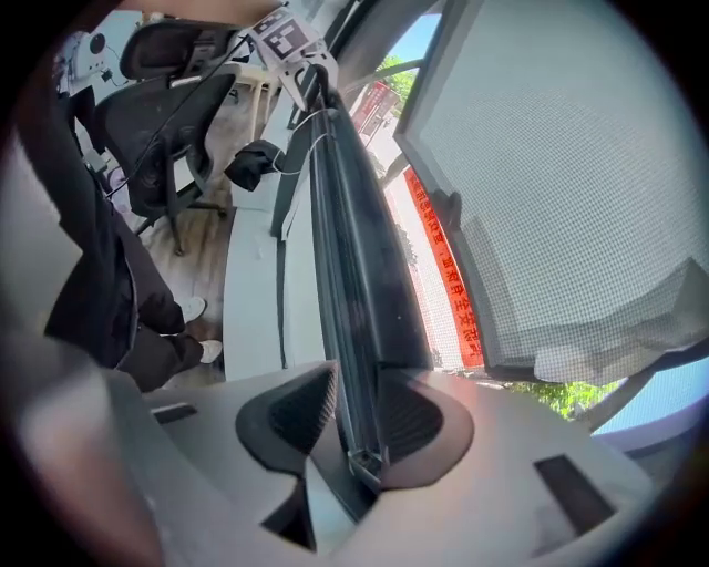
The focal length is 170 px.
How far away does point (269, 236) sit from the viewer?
3.322 ft

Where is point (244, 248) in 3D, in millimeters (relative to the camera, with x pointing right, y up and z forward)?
(-686, 192, 915)

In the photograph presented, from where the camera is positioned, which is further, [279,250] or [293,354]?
[279,250]

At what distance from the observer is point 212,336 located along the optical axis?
0.721 meters

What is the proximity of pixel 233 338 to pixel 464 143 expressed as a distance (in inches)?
47.00

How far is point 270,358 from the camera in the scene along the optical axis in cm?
79.1

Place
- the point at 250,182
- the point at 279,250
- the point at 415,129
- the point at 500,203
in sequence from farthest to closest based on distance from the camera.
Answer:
the point at 279,250
the point at 250,182
the point at 415,129
the point at 500,203

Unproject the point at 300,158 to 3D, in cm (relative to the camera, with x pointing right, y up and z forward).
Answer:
(-23.1, 51.2, 60.0)

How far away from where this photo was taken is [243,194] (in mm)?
865

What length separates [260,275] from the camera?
0.918 metres

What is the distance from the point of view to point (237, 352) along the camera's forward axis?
2.381 ft

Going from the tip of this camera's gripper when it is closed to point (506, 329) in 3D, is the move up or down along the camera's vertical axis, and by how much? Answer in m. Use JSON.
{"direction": "down", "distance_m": 0.047}

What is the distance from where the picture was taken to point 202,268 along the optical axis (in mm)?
795

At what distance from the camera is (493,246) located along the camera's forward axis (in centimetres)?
28.4

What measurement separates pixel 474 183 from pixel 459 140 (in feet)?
0.422

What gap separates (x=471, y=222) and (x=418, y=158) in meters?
0.289

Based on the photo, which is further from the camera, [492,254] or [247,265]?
[247,265]

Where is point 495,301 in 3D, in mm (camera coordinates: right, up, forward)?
(293, -46, 288)

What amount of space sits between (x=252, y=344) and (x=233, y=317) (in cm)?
18.3

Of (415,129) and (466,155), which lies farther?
(415,129)

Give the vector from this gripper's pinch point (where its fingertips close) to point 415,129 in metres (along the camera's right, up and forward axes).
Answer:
(0.211, 0.560, 0.324)

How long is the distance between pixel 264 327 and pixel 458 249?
0.945 m

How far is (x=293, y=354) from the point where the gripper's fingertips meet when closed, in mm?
840

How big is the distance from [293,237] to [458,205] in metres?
0.794

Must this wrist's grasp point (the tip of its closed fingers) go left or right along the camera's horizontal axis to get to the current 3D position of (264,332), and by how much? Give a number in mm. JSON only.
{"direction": "left", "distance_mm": 491}

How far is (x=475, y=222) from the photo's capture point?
31.9cm

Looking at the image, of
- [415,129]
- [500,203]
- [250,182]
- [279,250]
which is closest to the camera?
[500,203]
